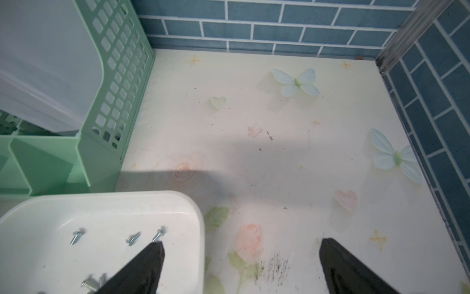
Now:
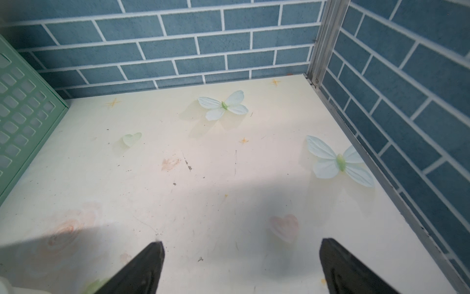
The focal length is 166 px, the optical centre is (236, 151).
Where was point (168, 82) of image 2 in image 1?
[239, 45]
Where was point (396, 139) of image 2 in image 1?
[453, 148]
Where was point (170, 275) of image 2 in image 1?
[265, 214]
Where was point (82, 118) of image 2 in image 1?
[168, 72]
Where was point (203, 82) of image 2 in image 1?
[272, 51]
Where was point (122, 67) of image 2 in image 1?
[203, 23]
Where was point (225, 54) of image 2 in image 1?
[305, 26]
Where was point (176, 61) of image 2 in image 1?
[255, 26]
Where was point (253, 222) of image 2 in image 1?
[323, 190]
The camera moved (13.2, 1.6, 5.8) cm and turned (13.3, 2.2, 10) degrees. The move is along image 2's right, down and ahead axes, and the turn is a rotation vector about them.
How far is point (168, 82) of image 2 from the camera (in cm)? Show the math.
Same point in image 1: (239, 45)
Lens distortion: small, but non-square pixels can throw off triangulation
Depth ~ 43.0 cm
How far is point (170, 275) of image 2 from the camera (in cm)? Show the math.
Same point in image 1: (265, 214)
Lens distortion: small, but non-square pixels can throw off triangulation
Depth ~ 18.5 cm
